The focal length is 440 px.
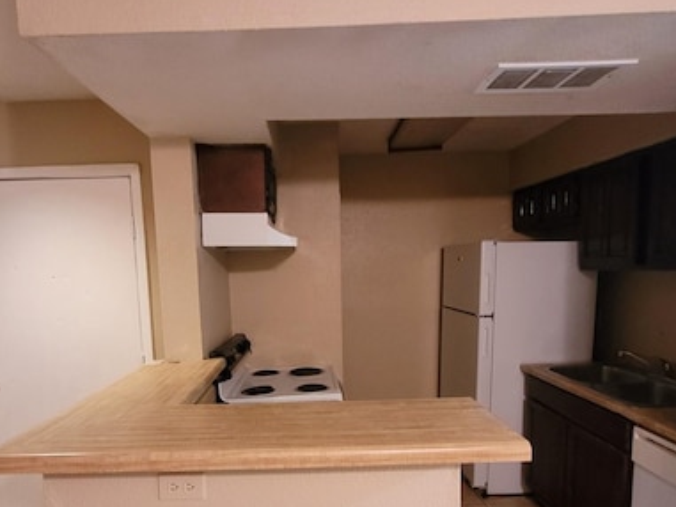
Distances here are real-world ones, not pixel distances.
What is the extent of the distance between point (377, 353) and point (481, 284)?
3.80 ft

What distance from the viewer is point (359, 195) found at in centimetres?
375

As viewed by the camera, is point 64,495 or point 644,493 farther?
point 644,493

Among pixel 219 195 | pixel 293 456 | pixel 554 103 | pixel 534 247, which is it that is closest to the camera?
pixel 293 456

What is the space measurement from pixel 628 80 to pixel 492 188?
2.30 metres

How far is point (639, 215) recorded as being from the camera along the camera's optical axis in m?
2.51

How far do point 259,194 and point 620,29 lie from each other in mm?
1423

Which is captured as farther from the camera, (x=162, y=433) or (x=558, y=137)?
(x=558, y=137)

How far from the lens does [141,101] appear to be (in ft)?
5.11

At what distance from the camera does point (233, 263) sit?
8.92 ft

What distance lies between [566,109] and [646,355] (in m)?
1.82

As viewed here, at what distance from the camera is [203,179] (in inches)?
83.6

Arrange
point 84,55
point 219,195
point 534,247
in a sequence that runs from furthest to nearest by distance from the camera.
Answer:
point 534,247, point 219,195, point 84,55

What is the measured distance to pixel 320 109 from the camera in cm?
166

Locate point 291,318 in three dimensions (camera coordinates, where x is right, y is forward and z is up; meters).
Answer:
(-0.30, 2.72, -0.43)

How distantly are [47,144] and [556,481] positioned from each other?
3.51m

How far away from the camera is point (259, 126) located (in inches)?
73.8

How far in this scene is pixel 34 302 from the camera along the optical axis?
2345 mm

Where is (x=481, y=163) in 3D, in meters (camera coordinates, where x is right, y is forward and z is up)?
(1.15, 3.81, 0.68)

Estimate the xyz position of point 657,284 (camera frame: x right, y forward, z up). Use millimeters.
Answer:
(1882, 2719, -218)

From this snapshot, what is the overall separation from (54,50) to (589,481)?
113 inches

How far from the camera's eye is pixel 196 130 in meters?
1.90
